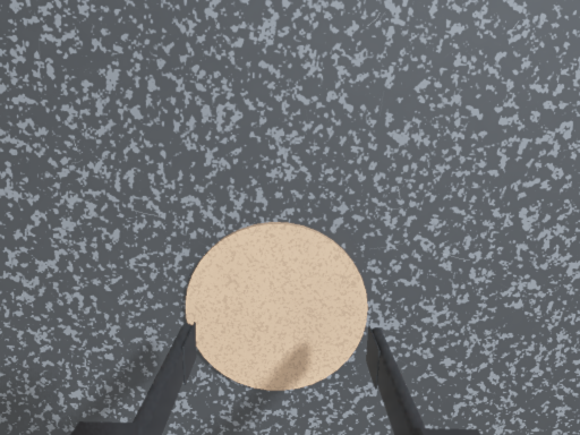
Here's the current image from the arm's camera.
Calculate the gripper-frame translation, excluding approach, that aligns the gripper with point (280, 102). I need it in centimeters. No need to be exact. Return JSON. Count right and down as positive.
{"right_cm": 0, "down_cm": -10}

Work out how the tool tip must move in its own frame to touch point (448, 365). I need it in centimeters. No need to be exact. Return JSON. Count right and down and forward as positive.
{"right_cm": 9, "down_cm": 4, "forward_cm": 4}

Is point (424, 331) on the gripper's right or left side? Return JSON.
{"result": "right"}

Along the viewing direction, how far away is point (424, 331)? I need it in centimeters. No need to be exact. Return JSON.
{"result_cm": 20}

